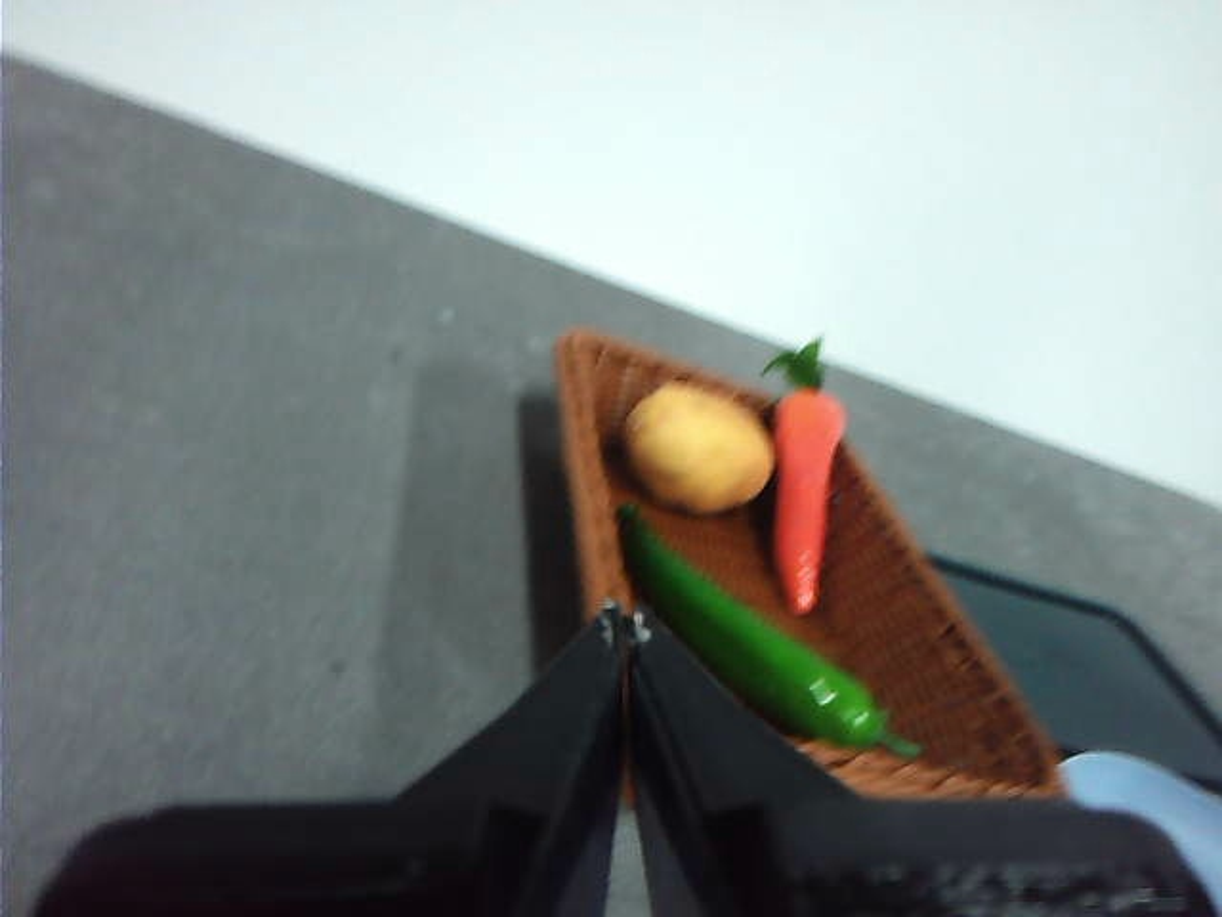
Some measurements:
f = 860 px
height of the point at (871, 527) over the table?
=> 0.051 meters
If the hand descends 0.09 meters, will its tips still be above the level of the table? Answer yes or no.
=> yes
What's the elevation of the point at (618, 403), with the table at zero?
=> 0.037 meters
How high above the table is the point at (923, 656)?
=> 0.040 meters
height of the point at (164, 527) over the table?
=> 0.000 meters
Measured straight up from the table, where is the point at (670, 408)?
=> 0.064 meters
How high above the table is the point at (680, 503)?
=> 0.023 meters
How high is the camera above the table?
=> 0.233 meters
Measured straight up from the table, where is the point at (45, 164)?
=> 0.000 meters
